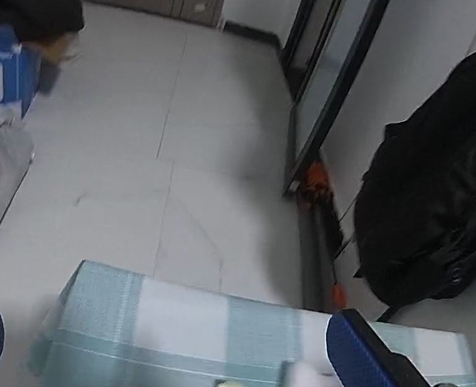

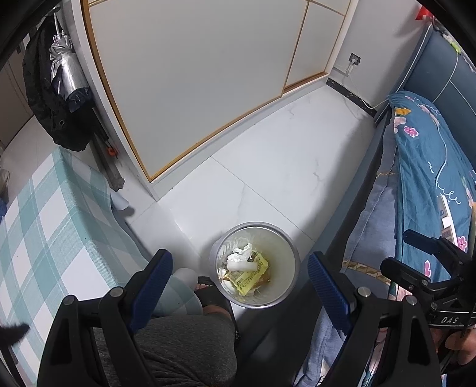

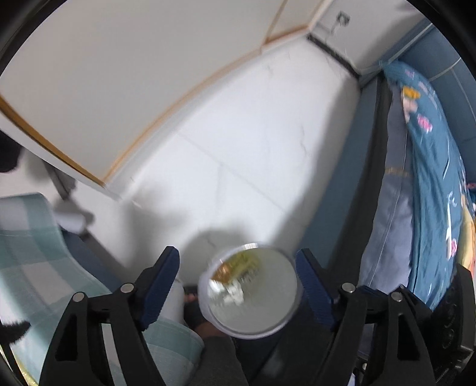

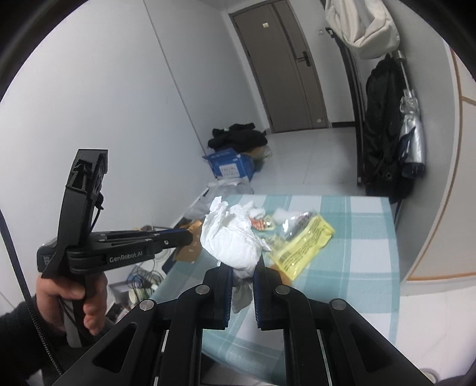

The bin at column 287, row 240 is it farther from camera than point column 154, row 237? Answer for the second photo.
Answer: No
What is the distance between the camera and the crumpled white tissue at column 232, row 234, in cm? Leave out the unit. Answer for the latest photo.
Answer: 11.3
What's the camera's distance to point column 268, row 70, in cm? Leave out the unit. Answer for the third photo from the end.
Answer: 65.7
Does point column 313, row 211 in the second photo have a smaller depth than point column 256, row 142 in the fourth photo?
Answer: Yes
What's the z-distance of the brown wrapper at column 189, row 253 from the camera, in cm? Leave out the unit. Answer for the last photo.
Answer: 19.4
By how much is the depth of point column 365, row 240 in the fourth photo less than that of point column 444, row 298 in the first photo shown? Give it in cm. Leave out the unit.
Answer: 27.1
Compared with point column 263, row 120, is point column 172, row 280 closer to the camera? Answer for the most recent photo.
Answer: Yes
